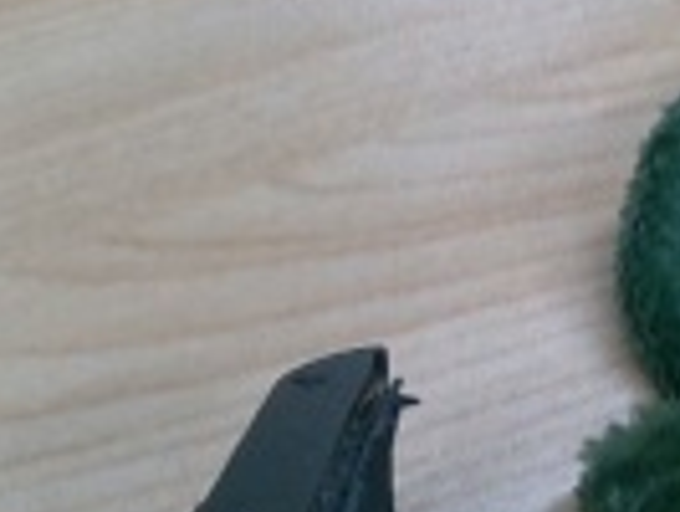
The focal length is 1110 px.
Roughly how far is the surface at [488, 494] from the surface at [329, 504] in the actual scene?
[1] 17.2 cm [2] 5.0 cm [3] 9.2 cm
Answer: [2] 5.0 cm
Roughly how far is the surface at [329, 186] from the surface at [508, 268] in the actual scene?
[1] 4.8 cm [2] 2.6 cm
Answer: [2] 2.6 cm
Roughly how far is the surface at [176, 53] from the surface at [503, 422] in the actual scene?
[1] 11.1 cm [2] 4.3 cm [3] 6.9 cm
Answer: [3] 6.9 cm
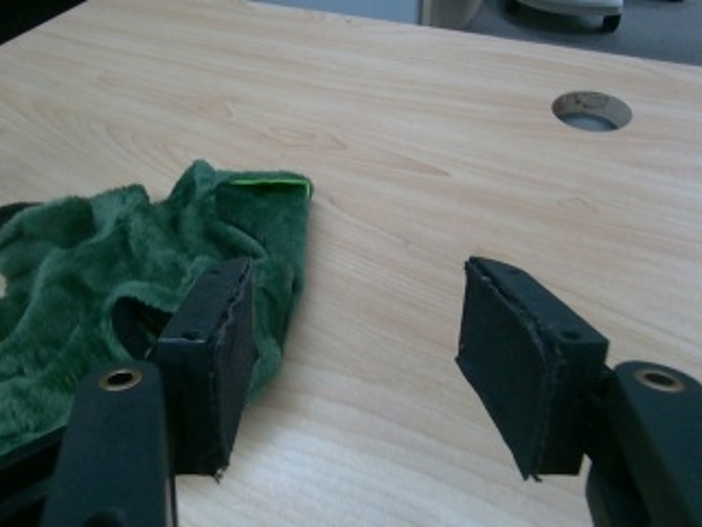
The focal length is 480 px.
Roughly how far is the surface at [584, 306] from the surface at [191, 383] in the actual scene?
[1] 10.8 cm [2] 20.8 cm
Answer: [2] 20.8 cm
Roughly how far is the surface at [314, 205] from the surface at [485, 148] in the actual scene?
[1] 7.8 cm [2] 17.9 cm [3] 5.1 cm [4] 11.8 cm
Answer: [4] 11.8 cm
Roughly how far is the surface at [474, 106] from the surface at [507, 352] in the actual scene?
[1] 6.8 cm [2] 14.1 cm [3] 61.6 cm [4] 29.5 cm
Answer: [4] 29.5 cm
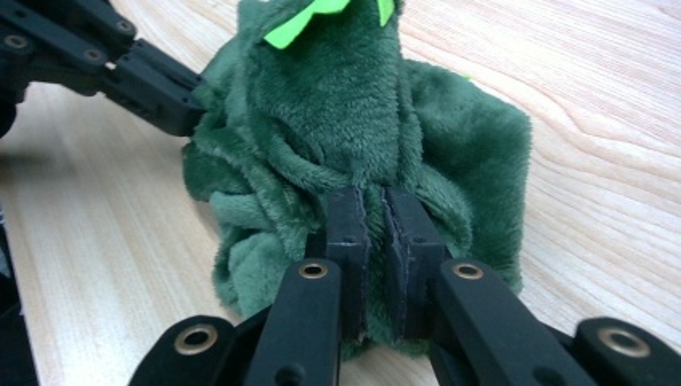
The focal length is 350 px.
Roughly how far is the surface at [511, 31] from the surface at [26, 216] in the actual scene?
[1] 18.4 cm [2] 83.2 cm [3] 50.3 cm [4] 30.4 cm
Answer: [4] 30.4 cm
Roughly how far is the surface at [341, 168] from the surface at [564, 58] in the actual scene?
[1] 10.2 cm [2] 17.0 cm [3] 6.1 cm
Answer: [2] 17.0 cm
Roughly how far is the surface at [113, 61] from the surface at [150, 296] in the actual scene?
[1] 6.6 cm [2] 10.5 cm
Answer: [2] 10.5 cm
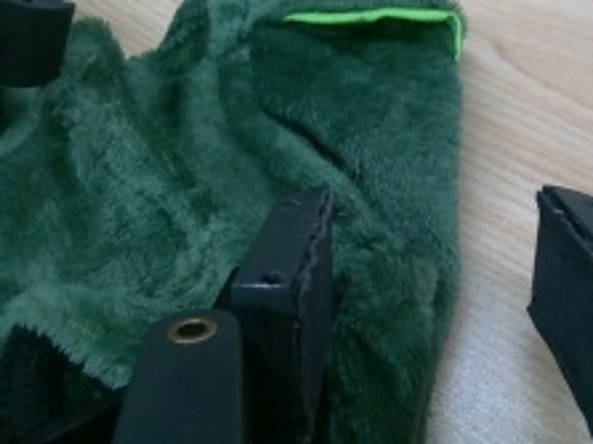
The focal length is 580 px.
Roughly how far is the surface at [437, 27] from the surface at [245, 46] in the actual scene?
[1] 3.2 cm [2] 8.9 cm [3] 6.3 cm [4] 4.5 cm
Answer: [4] 4.5 cm
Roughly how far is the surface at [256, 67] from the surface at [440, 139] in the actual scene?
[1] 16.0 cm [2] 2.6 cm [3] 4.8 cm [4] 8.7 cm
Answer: [3] 4.8 cm
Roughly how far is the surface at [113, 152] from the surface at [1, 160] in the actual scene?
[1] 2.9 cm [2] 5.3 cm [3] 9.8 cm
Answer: [1] 2.9 cm
